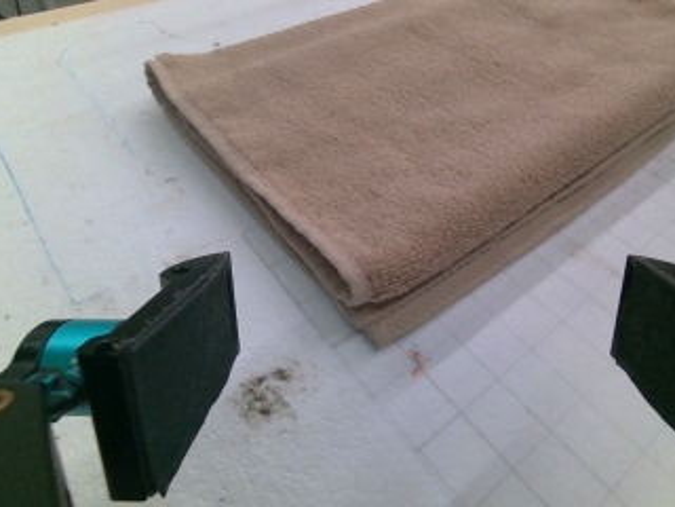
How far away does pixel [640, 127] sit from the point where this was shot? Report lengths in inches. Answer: The camera is 9.0 inches from pixel [640, 127].
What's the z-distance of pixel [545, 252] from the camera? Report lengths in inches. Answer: It's roughly 7.6 inches from the lens.
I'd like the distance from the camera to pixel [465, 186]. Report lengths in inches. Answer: Its depth is about 7.3 inches.
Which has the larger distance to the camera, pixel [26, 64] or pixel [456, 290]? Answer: Farther: pixel [26, 64]
